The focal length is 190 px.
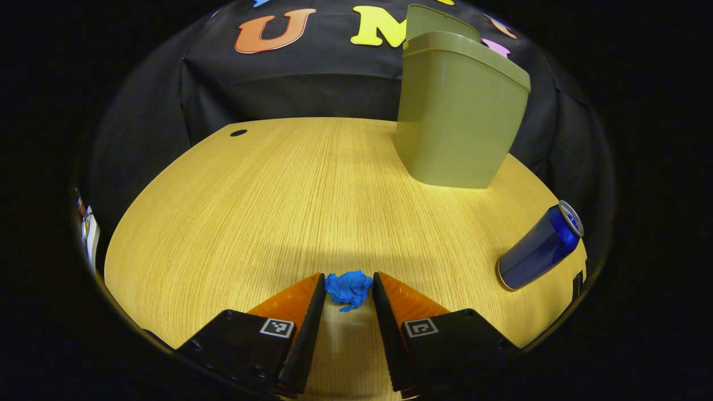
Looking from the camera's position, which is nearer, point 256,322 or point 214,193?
point 256,322

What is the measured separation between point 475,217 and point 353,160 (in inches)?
8.17

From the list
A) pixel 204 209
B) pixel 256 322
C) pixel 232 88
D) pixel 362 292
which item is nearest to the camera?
pixel 256 322

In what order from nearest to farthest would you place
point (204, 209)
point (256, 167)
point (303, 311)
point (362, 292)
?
point (303, 311)
point (362, 292)
point (204, 209)
point (256, 167)

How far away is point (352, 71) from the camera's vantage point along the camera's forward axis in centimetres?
44.3

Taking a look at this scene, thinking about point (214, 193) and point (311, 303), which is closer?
point (311, 303)

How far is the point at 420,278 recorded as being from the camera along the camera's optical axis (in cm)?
13.9

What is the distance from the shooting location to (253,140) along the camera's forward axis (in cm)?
33.4

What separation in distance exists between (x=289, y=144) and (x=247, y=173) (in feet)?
0.390

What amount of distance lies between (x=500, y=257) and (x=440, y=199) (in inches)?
4.71

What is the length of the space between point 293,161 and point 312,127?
0.189m

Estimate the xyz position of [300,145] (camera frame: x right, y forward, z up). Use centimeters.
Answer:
(-10.5, 31.9, 11.9)

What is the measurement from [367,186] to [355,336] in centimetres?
19.1

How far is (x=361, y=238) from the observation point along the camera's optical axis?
17.0 centimetres

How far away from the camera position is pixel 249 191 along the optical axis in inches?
8.11

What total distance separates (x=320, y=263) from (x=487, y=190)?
11.82 inches

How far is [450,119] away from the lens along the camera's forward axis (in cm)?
17.5

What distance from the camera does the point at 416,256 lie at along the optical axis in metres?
0.157

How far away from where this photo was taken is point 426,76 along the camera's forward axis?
16.5 centimetres

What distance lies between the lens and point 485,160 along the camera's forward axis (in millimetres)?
211

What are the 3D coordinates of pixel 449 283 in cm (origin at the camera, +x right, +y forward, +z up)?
(8.6, 13.4, -8.5)

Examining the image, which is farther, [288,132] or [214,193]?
[288,132]

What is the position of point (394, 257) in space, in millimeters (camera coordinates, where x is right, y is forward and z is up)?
(35, 155, -59)
